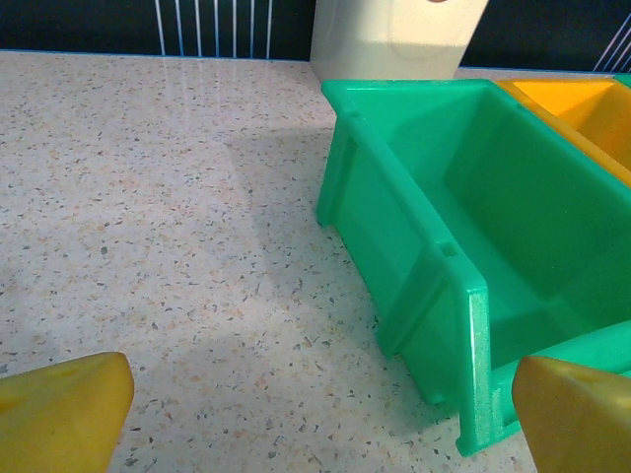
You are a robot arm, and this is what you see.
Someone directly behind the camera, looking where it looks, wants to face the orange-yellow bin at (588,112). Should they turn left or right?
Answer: Right.
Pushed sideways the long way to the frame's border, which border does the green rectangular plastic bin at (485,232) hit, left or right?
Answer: Left.
